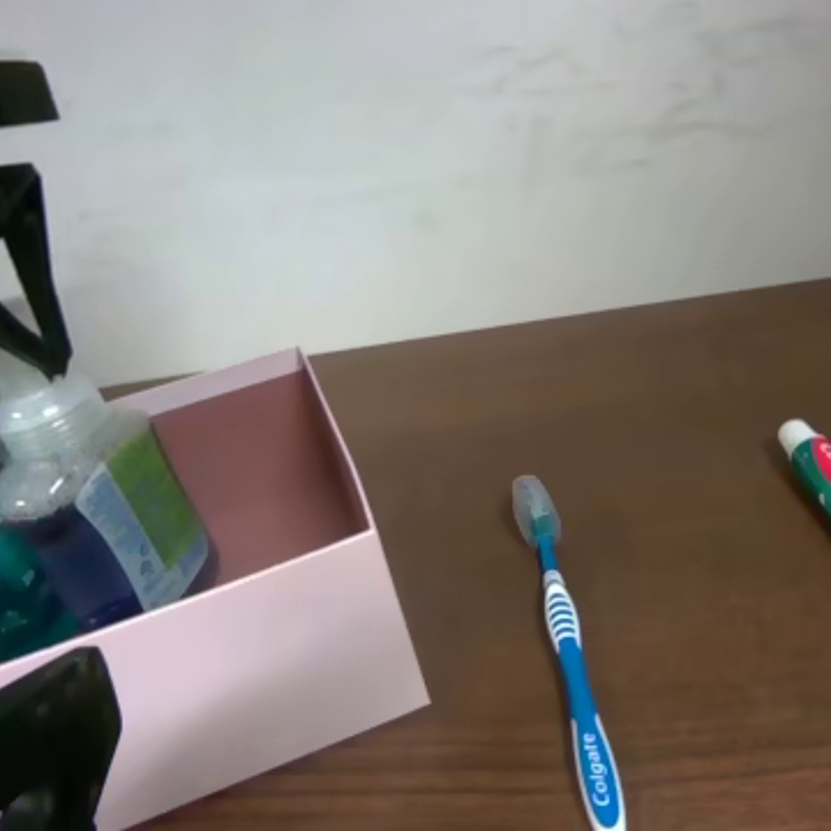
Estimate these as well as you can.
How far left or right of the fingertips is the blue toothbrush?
Approximately 3.0 cm right.
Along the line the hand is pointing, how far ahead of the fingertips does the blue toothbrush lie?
Around 23.9 cm to go.
